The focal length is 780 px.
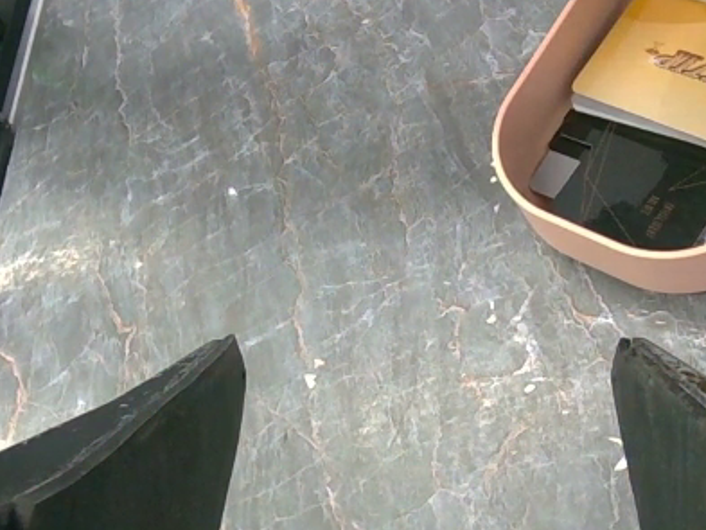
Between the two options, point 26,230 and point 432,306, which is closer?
point 432,306

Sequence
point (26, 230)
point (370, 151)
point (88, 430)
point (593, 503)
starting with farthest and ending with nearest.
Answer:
point (26, 230), point (370, 151), point (593, 503), point (88, 430)

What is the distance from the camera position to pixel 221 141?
0.400 m

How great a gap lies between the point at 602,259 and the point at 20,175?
34.7cm

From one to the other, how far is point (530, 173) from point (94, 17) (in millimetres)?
327

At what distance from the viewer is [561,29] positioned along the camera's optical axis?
282 millimetres

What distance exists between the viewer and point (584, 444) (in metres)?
0.259

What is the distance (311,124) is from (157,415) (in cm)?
28.3

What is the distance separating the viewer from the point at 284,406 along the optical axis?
0.321 meters

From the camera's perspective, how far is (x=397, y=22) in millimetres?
377

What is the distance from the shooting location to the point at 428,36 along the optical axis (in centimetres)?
36.5

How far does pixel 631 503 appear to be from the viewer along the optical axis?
0.802 ft

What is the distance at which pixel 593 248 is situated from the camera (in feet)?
0.825

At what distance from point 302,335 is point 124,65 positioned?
22.4 cm

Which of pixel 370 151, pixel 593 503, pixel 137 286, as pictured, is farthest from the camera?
pixel 137 286

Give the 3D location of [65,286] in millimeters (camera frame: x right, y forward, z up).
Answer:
(-143, 409, -11)

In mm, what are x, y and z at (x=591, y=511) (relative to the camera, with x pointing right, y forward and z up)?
(79, 249, -81)

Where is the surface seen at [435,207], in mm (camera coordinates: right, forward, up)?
(36, 325, 24)

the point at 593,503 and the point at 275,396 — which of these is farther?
the point at 275,396

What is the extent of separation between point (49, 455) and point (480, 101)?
0.276m

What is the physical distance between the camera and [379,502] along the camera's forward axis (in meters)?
0.285

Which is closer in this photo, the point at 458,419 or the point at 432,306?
the point at 458,419

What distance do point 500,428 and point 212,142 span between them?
21.4 centimetres
